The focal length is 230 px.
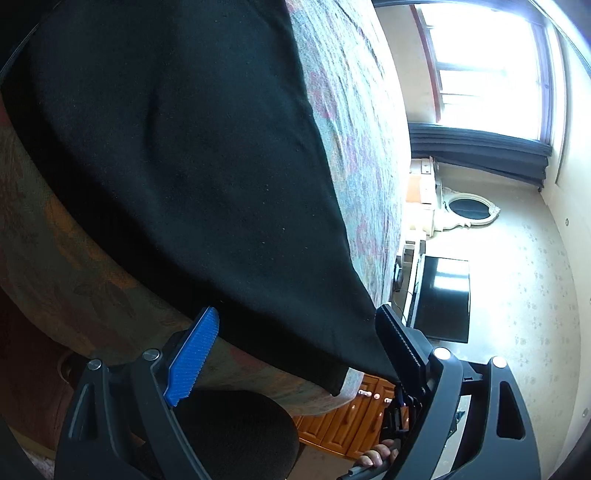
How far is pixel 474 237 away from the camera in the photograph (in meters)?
2.038

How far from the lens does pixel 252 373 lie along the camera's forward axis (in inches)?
7.38

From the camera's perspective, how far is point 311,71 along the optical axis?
0.221 metres

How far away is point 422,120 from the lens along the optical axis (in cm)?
239.6

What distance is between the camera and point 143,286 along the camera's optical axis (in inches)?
3.93

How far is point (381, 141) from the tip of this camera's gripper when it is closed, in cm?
59.6

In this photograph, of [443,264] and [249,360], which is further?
[443,264]

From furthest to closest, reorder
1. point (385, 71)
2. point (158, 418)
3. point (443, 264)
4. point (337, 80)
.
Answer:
point (443, 264)
point (385, 71)
point (337, 80)
point (158, 418)

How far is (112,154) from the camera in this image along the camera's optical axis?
0.070 m

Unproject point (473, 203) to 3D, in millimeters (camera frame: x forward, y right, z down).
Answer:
(2349, 2433, -598)

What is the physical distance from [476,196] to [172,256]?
11.365ft

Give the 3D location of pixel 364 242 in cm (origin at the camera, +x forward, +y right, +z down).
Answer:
(46.5, 14.6, -1.0)

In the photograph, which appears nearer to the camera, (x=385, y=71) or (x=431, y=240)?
(x=385, y=71)

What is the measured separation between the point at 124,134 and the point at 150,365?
101mm

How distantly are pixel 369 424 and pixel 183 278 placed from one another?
156.6 centimetres

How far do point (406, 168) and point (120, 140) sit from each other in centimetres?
141.0

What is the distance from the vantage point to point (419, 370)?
69 millimetres

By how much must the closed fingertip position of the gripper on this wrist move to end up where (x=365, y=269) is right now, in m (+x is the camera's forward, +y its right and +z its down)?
(0.377, 0.162, 0.018)

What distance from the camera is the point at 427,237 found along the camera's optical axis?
7.520 feet

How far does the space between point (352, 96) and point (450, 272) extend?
78.42 inches

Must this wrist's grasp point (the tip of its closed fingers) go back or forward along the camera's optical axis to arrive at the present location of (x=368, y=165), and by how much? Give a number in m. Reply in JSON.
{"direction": "forward", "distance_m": 0.317}

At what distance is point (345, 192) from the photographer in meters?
0.349

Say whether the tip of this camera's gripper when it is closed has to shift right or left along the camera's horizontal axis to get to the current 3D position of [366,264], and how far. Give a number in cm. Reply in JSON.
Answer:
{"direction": "right", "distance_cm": 16.2}

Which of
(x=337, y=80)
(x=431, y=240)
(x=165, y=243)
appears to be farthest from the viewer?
(x=431, y=240)

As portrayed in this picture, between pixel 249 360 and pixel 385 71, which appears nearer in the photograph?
pixel 249 360

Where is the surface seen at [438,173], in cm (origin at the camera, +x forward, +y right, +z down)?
(258.8, 198.8, -103.4)

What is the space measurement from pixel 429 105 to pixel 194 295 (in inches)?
133.04
